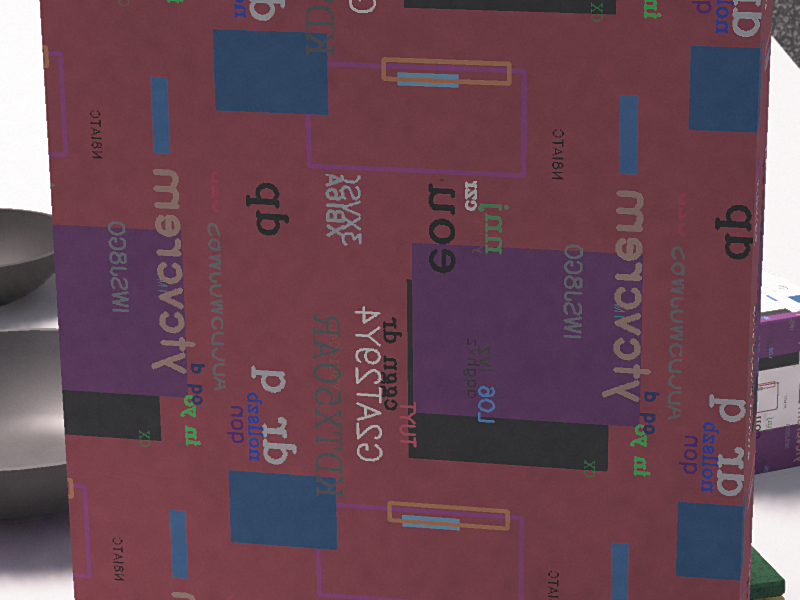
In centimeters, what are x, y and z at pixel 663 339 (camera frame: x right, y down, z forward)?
(8.0, 1.2, 74.5)

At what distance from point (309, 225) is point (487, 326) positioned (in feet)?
0.207

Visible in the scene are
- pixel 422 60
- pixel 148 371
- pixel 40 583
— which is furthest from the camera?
pixel 40 583

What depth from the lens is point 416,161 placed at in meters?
0.742

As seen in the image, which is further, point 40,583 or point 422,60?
point 40,583

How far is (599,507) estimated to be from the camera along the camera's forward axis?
76.7 centimetres

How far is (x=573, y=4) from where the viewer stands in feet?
2.353

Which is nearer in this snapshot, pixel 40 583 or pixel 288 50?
pixel 288 50

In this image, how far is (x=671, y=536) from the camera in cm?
76.5

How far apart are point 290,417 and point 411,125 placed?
0.345ft

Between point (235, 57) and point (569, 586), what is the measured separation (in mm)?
197

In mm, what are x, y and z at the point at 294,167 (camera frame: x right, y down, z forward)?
(-32, -41, 751)

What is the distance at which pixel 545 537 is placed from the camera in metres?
0.774

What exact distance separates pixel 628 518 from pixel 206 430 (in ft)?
0.451

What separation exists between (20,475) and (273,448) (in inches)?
8.74

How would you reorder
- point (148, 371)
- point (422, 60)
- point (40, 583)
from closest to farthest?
point (422, 60) < point (148, 371) < point (40, 583)

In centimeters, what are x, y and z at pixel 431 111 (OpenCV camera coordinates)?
(0.9, -5.7, 73.6)

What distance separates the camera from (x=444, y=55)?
2.395 feet

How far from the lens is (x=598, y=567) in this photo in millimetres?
773

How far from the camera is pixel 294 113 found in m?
0.745

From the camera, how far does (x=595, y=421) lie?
0.758m

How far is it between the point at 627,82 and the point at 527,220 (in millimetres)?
53

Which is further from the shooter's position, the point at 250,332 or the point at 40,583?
the point at 40,583
